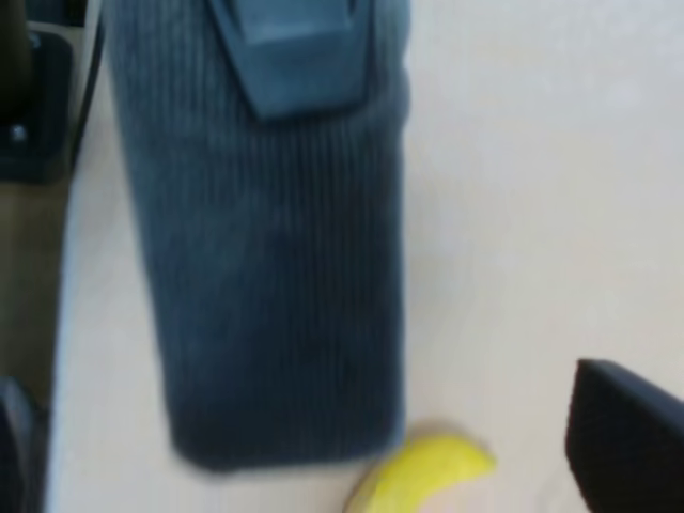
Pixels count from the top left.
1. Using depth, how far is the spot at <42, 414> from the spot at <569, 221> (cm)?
37.8
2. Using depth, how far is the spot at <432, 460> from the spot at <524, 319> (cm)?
13.0
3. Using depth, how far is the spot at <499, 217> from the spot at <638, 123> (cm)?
16.1
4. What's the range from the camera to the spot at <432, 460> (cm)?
38.3
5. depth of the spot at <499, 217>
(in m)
0.481
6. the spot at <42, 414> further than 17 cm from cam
yes
